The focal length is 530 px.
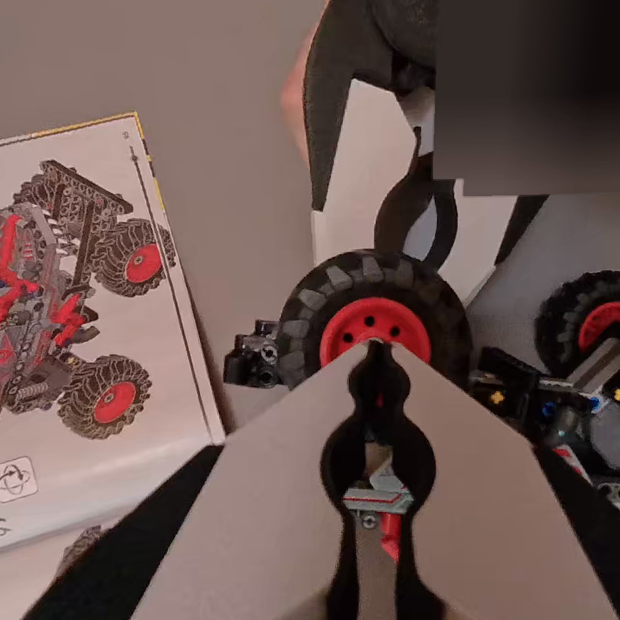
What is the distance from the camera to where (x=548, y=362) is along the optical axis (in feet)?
0.790

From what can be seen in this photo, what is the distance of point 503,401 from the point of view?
17.8 centimetres

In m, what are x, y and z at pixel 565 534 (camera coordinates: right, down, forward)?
(0.039, 0.034, 0.070)

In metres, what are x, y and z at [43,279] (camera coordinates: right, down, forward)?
(-0.121, -0.010, 0.275)

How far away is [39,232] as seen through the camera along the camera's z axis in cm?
28.4

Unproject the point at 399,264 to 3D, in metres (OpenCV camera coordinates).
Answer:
(0.025, -0.011, 0.143)

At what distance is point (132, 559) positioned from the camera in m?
0.074

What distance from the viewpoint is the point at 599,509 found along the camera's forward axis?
0.074 metres

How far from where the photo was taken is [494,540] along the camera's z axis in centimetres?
7.1

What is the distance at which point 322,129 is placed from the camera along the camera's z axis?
180mm

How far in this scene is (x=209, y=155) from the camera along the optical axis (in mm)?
296

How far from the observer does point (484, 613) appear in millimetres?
60
